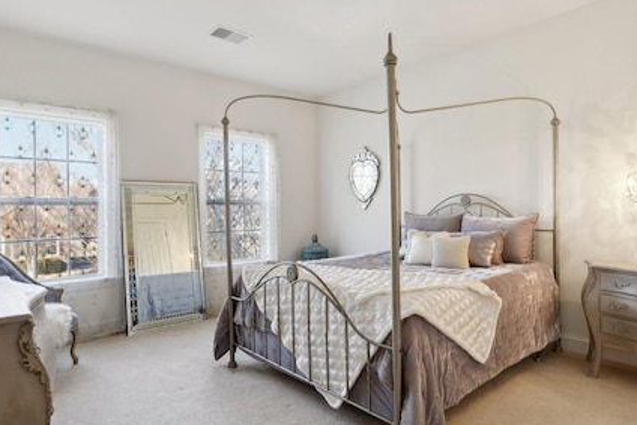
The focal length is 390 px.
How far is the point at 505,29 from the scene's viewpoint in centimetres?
356

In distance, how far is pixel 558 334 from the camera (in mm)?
3279

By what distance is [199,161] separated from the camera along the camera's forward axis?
13.8ft

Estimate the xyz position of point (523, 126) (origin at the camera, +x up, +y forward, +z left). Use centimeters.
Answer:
(75, 358, -176)

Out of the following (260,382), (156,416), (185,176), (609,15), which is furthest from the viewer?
(185,176)

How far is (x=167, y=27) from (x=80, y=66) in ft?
3.22

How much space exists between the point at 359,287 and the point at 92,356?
91.4 inches

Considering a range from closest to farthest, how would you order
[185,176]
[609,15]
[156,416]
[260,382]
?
[156,416]
[260,382]
[609,15]
[185,176]

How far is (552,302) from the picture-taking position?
3.18m

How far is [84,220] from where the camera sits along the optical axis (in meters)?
3.53

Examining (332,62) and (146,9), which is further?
(332,62)

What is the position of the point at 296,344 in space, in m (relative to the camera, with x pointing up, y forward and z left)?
(-0.80, 2.36, 0.15)

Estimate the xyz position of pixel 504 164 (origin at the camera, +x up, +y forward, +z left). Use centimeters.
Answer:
(44, 369, -165)

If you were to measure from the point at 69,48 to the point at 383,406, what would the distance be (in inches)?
152

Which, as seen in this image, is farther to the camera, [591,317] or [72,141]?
[72,141]

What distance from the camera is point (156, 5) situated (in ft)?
9.29

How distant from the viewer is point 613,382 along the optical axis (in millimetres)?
2792

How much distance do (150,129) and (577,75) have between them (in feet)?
12.6

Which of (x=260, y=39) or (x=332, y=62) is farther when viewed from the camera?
(x=332, y=62)

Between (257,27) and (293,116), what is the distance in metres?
1.88

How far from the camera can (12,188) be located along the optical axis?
314 cm

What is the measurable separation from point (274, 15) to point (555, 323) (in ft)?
10.8

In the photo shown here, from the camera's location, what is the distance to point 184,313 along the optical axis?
12.9ft
